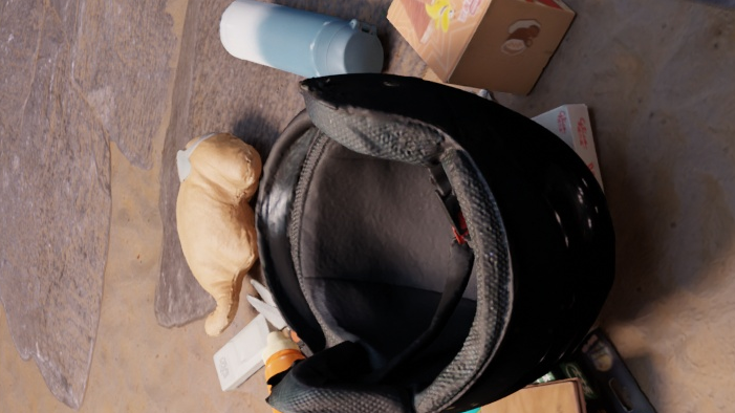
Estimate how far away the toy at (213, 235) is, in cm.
108.8
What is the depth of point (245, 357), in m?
1.095
